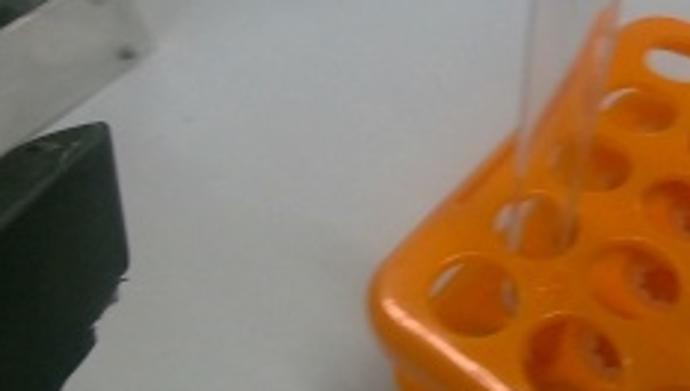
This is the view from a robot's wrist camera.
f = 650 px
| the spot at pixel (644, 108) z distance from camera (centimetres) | 15.8 |
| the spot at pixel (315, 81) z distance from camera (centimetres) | 26.0 |
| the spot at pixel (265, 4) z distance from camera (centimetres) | 30.3 |
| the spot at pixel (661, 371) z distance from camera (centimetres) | 11.4 |
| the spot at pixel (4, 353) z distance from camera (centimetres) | 6.7 |
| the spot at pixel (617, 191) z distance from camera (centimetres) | 14.1 |
